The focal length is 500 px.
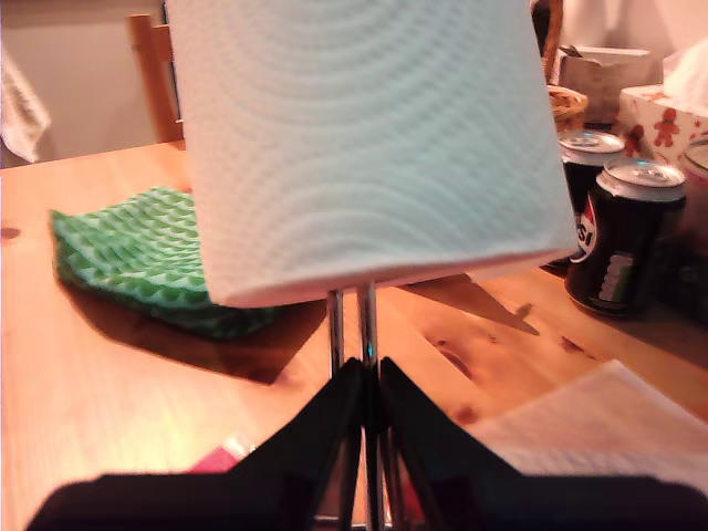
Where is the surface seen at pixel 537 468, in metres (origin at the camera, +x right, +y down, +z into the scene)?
(0.099, 0.113, 0.285)

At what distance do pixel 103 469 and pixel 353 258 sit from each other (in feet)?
0.86

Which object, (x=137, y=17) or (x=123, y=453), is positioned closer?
(x=123, y=453)

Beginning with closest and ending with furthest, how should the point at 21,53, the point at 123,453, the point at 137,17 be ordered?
the point at 123,453 → the point at 137,17 → the point at 21,53

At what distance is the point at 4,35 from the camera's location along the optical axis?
1438 mm

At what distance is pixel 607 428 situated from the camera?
309 mm

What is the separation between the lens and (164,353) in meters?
0.36

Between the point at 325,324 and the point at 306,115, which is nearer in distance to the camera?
the point at 306,115

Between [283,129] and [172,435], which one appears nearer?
[283,129]

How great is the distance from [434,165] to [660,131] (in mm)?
515

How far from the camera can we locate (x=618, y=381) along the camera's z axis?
34.5 cm

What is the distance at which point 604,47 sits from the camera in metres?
0.61

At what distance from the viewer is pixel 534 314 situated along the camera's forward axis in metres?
0.41

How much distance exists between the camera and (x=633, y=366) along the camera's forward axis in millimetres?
358

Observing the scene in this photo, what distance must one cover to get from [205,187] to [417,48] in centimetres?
5.1

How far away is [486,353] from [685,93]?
362mm

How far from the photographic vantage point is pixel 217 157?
10.2cm

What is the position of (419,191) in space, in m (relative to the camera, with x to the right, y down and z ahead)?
(0.012, -0.015, 0.100)

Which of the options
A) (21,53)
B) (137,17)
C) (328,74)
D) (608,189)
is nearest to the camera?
(328,74)

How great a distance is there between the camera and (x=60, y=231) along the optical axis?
0.40 m

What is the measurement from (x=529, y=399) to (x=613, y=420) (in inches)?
1.98

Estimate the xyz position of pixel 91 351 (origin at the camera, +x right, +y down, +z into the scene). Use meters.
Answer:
(-0.196, 0.060, 0.365)

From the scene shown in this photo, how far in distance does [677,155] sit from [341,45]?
1.693ft
